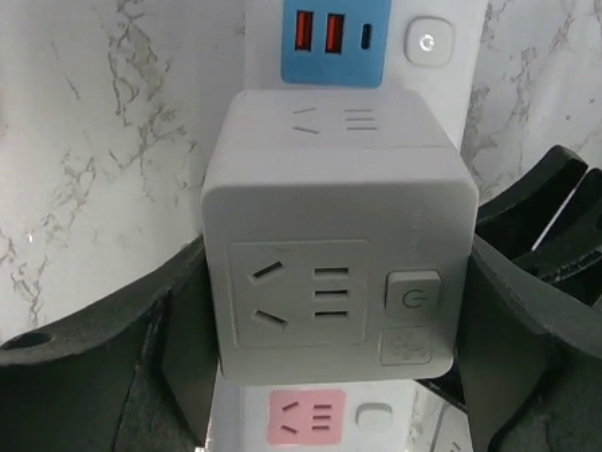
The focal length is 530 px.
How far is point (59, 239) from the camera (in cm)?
20.0
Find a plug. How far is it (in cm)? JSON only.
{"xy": [341, 196], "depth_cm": 10.7}
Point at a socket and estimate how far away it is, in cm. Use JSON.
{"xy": [305, 417], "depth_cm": 22.9}
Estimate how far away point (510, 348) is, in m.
0.093
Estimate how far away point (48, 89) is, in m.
0.183
